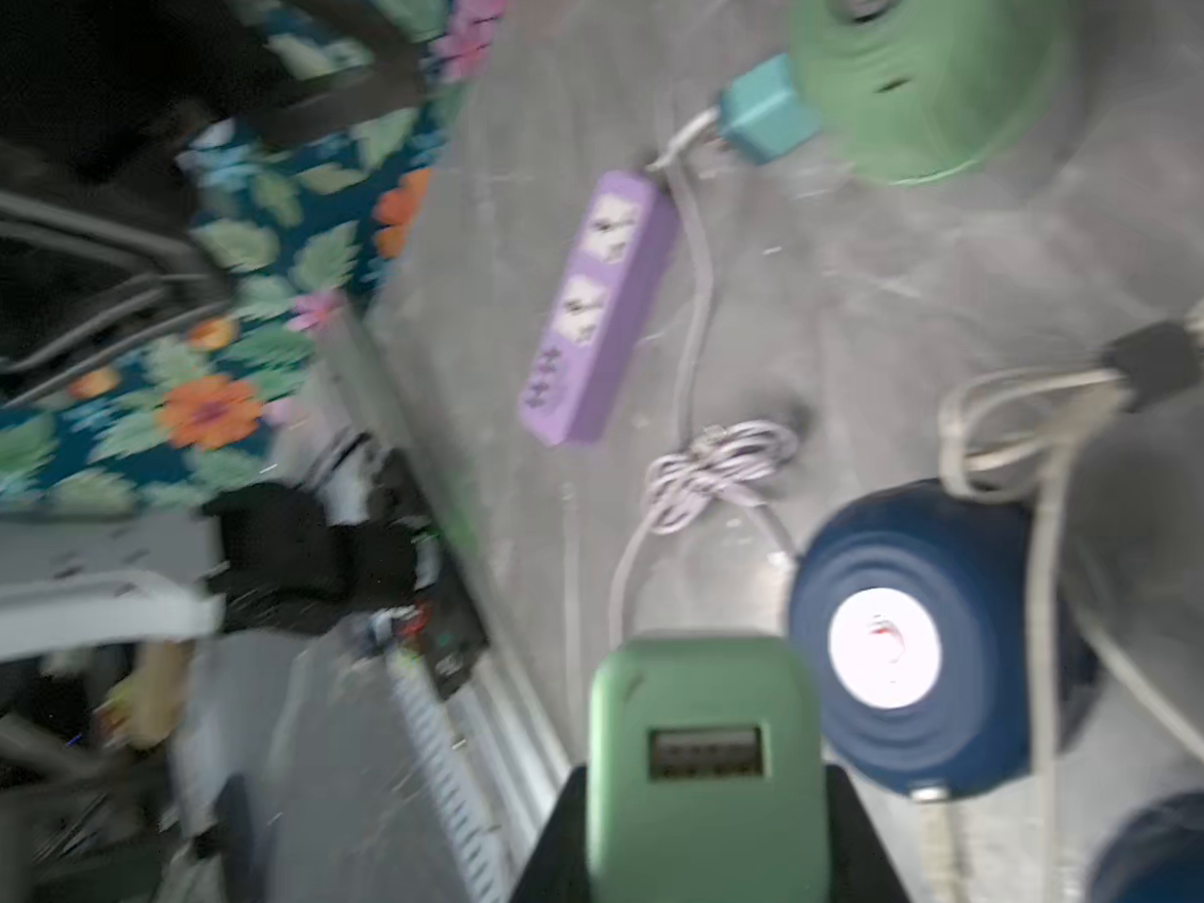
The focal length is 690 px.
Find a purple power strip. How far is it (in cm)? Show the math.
Pixel: (599, 314)
Edge pixels: (545, 443), (652, 177)
Span in the image = √((652 - 545)² + (443 - 177)²) = 287 px
Real span ≈ 16.3 cm
Distance = focal length · real span / span in the image = 690 · 16.3 / 287 = 39.2 cm
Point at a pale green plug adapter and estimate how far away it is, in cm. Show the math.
Pixel: (702, 751)
Edge pixels: (587, 839), (827, 844)
Span in the image = √((827 - 587)² + (844 - 839)²) = 240 px
Real span ≈ 2.6 cm
Distance = focal length · real span / span in the image = 690 · 2.6 / 240 = 7.5 cm
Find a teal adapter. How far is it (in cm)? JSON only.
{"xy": [766, 117], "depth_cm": 34.3}
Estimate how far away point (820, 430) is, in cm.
34.4
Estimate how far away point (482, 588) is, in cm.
50.3
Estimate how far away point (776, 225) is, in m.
0.38
